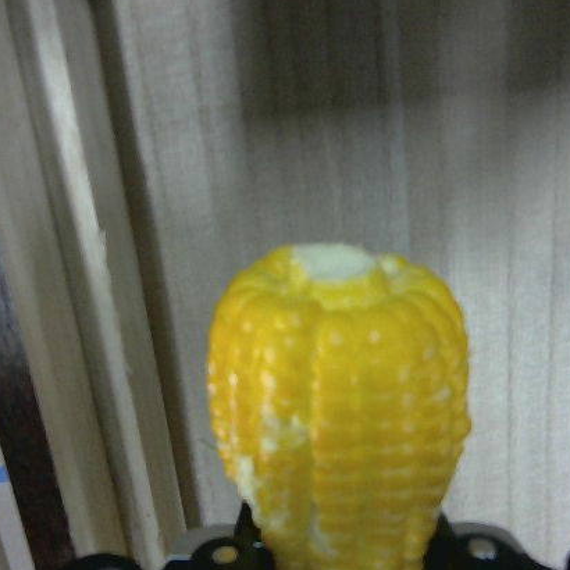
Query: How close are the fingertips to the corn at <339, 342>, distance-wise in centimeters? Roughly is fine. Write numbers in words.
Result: seven centimetres
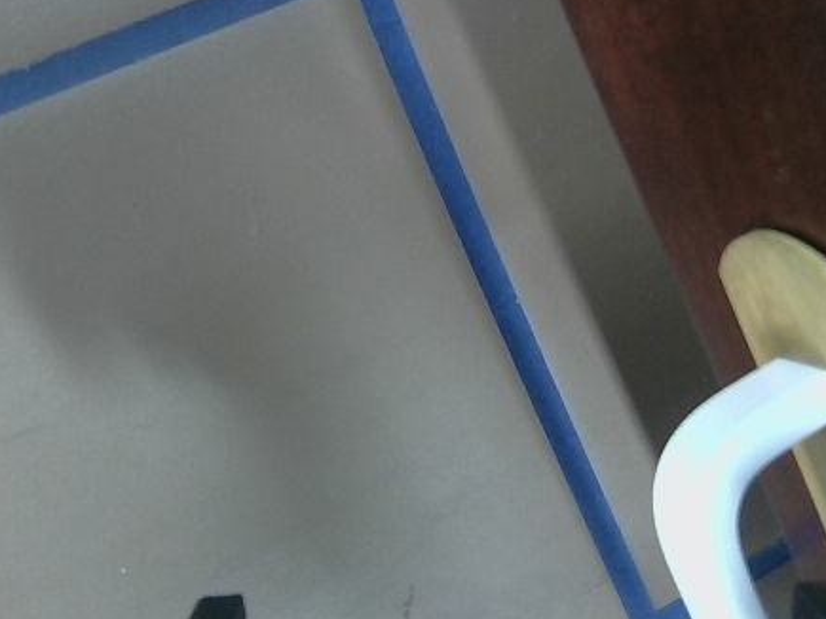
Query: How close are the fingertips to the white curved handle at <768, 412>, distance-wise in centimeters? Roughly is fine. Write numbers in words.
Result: six centimetres
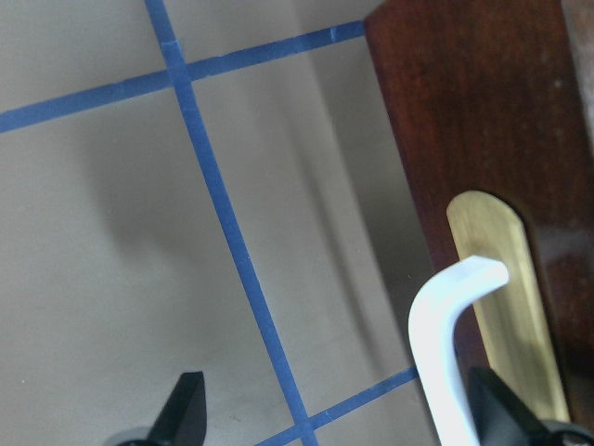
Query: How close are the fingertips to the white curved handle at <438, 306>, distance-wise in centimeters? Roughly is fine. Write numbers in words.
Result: five centimetres
